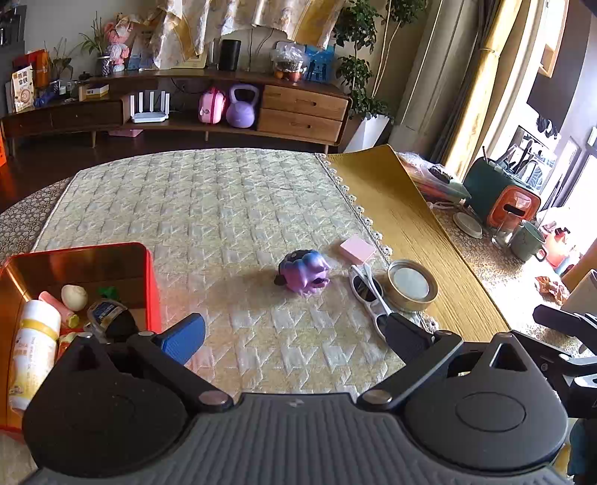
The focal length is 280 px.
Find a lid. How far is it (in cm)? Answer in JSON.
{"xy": [469, 226], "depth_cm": 54.2}
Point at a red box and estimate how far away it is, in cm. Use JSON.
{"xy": [125, 266], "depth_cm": 25.2}
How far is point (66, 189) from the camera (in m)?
0.360
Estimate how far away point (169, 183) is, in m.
0.429
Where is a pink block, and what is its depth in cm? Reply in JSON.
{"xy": [355, 250], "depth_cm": 38.4}
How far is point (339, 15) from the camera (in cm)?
121.1
